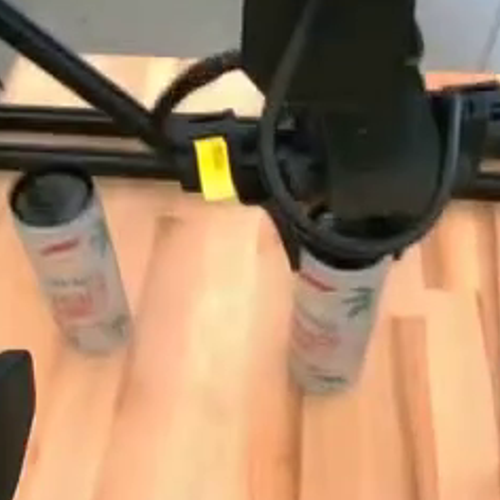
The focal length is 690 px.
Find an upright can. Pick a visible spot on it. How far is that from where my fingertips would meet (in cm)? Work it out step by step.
Where the fingertips would meet: pixel (282, 373), depth ≈ 10.9 cm
Upright can: pixel (329, 320), depth ≈ 42.6 cm
Forward = object depth - fingertip depth = 42.6 - 10.9 = 31.7 cm
Right of the fingertips ≈ 6.0 cm
Down from the fingertips ≈ 2.2 cm
Distance = √(forward² + right² + down²) = √(31.7² + 6.0² + 2.2²) = 32.3 cm
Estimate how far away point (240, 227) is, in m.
0.603
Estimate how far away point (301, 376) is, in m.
0.498
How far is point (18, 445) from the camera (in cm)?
9.9
